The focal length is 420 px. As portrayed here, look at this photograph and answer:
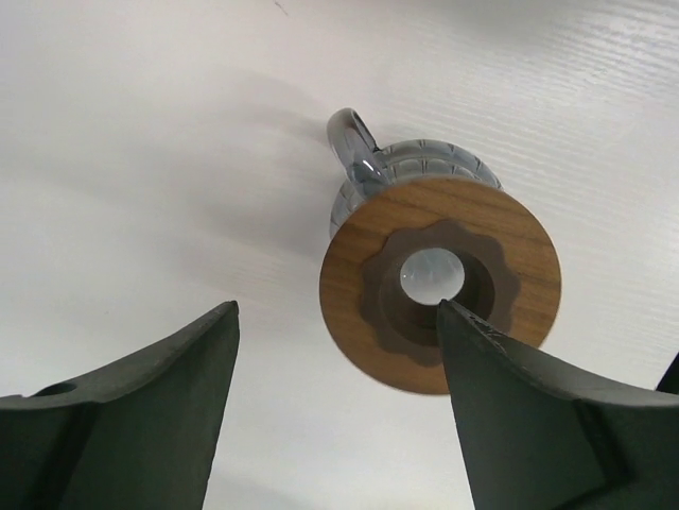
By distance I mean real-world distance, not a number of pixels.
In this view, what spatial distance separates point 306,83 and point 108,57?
0.417ft

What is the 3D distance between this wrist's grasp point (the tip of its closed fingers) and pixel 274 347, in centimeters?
18.1

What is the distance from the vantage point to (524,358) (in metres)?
0.091

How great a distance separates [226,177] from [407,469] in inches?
10.64

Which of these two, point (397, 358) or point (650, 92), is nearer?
point (397, 358)

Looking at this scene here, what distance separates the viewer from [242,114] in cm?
26.1

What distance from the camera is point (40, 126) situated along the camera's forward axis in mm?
279

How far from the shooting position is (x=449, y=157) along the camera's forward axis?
9.05 inches

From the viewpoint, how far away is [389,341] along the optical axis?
183 mm

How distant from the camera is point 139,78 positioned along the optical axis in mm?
260

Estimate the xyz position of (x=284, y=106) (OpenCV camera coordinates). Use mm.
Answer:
(-36, -94, 256)

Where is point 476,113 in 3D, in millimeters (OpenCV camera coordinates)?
(80, -86, 245)

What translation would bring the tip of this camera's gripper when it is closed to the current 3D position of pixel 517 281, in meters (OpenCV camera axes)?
(0.072, -0.009, 0.017)

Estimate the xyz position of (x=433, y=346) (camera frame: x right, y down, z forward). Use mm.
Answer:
(39, 39, 181)

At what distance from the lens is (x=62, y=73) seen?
265mm

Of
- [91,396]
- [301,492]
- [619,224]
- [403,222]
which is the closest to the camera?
[91,396]

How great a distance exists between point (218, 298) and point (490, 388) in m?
0.245

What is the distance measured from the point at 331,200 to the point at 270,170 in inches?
1.75

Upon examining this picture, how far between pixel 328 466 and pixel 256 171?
0.819 feet

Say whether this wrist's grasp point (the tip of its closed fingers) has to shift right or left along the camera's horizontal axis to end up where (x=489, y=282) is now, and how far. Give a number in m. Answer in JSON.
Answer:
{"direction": "right", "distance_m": 0.062}

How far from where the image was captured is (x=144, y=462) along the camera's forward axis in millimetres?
78

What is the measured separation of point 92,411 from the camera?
0.062m

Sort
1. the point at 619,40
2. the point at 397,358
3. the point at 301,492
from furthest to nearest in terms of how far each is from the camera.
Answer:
the point at 301,492 > the point at 619,40 > the point at 397,358

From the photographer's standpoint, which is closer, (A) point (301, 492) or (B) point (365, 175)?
(B) point (365, 175)

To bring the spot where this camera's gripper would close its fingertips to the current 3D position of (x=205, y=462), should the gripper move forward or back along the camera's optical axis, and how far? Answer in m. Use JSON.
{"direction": "back", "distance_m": 0.038}

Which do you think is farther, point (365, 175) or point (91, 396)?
point (365, 175)

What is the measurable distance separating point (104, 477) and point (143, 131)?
255 millimetres
